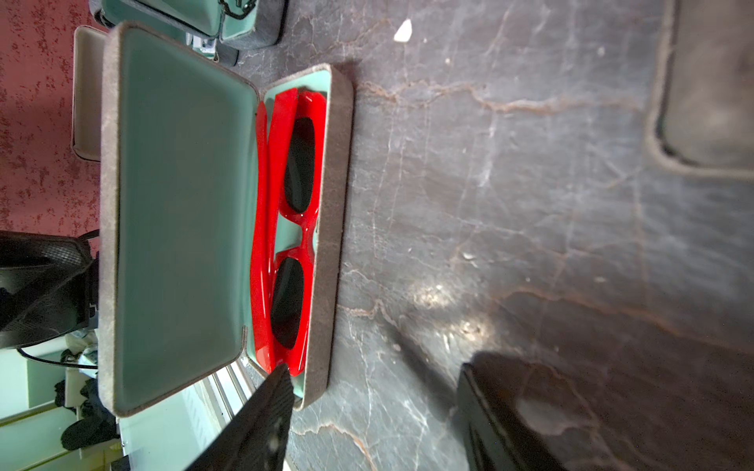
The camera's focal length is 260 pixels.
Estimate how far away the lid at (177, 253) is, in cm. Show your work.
Real span ≈ 16.1 cm
Opposite edges: (174, 391), (182, 46)
Span in pixels = √((182 - 174)² + (391 - 46)²) = 345 px
Depth = focal length · real span / span in pixels = 260 · 16.1 / 345 = 12.1 cm
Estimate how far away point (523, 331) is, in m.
0.085
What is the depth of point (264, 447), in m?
0.070
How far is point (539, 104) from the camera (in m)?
0.082
